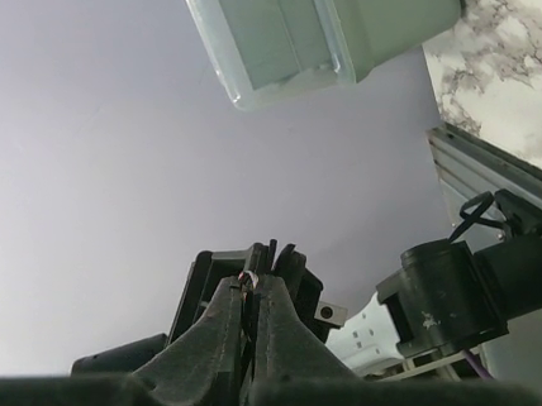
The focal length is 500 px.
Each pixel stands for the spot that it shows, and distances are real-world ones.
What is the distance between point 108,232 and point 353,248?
34.7cm

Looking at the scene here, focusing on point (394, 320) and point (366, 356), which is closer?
point (394, 320)

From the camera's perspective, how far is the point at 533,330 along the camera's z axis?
0.534 meters

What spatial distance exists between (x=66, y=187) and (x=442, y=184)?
0.509 metres

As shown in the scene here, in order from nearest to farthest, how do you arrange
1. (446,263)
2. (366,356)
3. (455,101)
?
(446,263) → (366,356) → (455,101)

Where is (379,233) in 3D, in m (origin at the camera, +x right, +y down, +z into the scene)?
(0.156, 0.044, 0.713)

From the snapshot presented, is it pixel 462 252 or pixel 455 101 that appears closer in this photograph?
pixel 462 252

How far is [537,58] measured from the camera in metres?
0.341

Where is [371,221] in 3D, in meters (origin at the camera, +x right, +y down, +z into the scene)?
(0.143, 0.028, 0.705)

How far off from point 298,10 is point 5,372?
2.287ft

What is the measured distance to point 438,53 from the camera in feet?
1.716

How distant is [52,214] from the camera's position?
67.3cm

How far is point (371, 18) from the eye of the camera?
40.2 cm

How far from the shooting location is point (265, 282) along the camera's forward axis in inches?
5.27

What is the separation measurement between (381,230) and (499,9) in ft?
1.280

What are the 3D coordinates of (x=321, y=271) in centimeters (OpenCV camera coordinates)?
(7.4, 10.1, 72.9)

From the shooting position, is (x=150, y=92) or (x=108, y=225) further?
(x=108, y=225)

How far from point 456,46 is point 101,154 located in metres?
0.442

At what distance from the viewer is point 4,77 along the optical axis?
2.001 feet

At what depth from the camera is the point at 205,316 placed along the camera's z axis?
0.355 feet

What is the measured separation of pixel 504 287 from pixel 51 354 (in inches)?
25.97

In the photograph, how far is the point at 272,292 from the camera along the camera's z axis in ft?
0.406

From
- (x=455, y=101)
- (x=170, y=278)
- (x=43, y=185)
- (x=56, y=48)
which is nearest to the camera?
(x=455, y=101)
